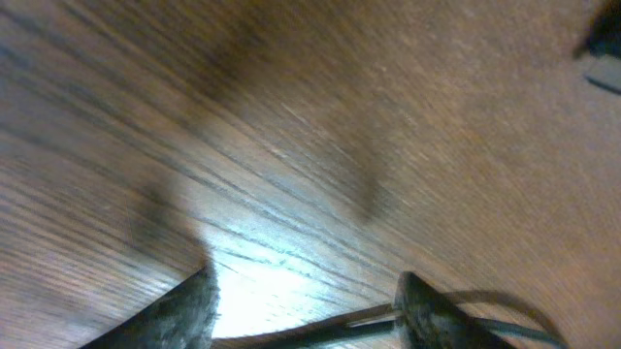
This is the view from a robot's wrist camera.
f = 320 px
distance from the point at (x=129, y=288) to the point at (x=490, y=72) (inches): 4.9
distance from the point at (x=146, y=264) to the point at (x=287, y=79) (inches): 2.5
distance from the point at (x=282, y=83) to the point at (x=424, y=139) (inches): 1.9
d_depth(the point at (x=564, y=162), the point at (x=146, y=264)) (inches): 1.4
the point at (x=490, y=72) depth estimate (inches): 3.7
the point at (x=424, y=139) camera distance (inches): 3.9
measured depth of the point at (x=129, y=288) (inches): 3.5
